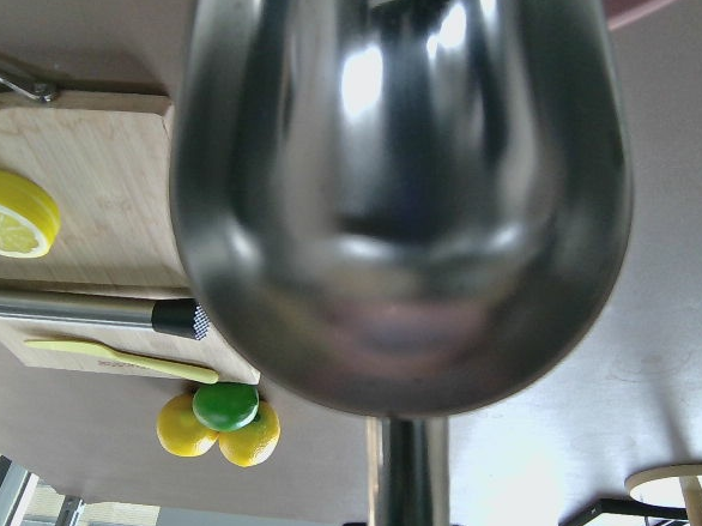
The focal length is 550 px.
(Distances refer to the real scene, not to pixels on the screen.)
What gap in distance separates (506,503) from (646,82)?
2.491ft

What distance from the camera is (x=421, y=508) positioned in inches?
4.34

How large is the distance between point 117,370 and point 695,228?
0.50 m

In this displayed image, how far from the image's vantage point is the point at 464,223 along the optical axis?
114 millimetres

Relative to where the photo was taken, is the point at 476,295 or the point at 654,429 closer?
the point at 476,295

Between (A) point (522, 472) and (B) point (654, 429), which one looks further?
(A) point (522, 472)

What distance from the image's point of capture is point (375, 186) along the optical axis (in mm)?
112

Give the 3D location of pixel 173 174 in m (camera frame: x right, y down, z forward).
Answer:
(-0.040, -0.020, 0.126)

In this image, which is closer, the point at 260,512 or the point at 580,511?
the point at 580,511

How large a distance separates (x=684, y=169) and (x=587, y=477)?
0.55 metres

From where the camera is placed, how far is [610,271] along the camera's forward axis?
0.445ft

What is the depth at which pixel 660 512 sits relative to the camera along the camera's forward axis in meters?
0.79

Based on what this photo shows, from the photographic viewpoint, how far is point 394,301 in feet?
0.37

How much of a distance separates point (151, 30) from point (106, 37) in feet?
0.08

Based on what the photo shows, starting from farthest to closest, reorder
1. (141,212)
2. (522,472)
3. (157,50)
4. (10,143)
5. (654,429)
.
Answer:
1. (522,472)
2. (654,429)
3. (141,212)
4. (10,143)
5. (157,50)

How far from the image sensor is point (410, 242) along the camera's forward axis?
0.11 metres

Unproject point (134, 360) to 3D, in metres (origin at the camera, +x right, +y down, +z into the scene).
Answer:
(-0.199, 0.089, 0.513)

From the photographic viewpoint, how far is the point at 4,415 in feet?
2.45

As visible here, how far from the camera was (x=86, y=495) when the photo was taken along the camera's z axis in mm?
1101

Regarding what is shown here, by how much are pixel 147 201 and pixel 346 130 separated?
0.26m

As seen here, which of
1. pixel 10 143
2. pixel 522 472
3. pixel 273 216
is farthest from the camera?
pixel 522 472

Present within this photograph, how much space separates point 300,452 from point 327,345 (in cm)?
68.2

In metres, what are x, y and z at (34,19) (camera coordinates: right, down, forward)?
(-0.152, -0.117, 0.264)
